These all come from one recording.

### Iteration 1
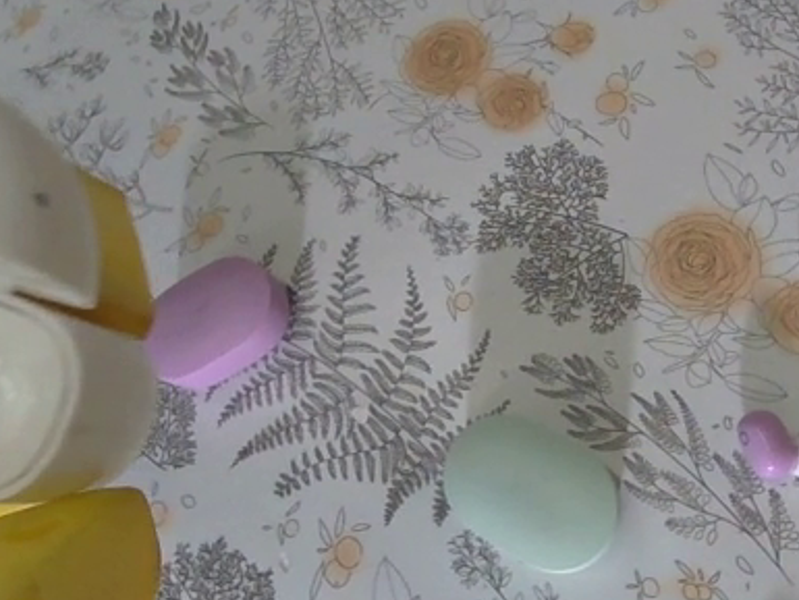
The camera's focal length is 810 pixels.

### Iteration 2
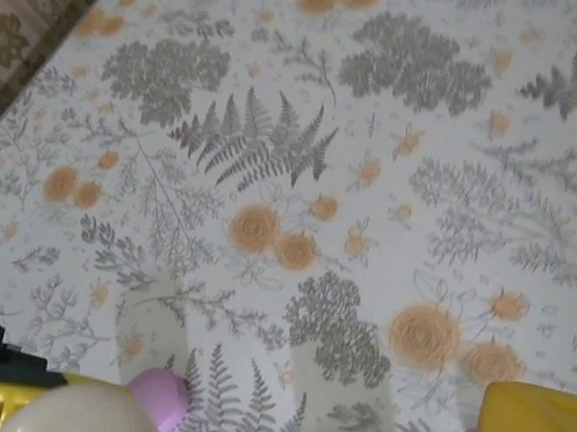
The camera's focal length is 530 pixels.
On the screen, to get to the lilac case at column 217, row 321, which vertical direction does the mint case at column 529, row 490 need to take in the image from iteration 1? Up
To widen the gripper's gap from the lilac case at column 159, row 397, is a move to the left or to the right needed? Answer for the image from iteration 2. Right
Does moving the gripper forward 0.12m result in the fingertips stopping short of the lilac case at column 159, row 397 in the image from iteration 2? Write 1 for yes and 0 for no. 1
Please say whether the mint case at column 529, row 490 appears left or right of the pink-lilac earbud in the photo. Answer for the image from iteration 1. Left
